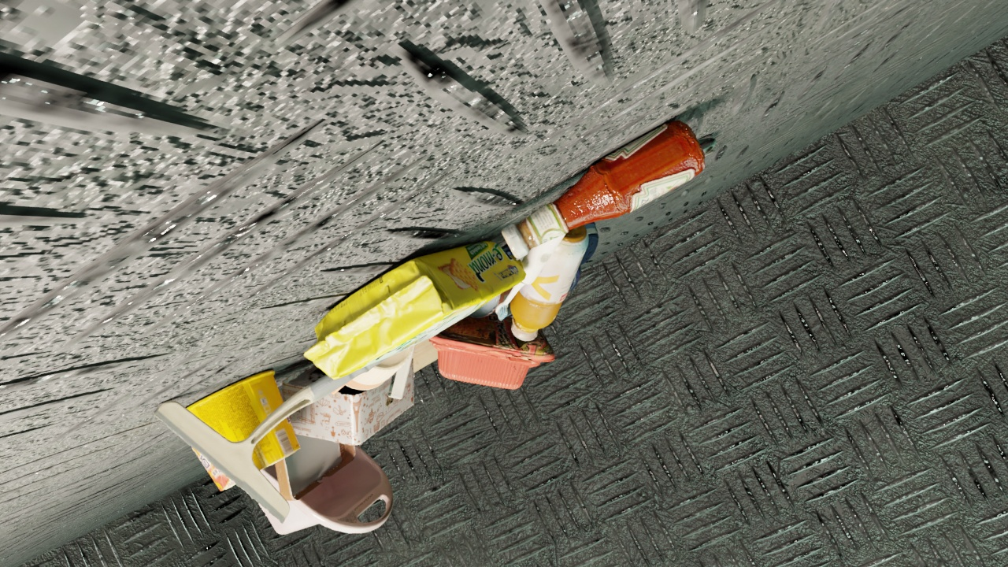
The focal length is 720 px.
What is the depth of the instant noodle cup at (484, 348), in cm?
103.6
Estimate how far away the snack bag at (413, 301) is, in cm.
76.9
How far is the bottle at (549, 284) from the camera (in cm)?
92.0
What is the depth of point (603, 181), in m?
0.678
